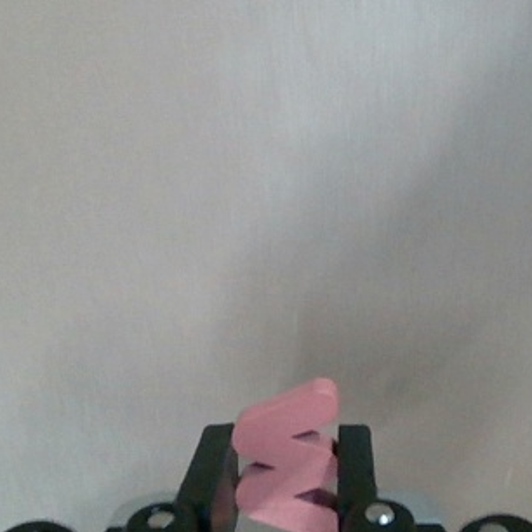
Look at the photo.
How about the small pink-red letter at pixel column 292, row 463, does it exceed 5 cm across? no
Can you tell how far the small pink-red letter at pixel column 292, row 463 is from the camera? 14.2 cm
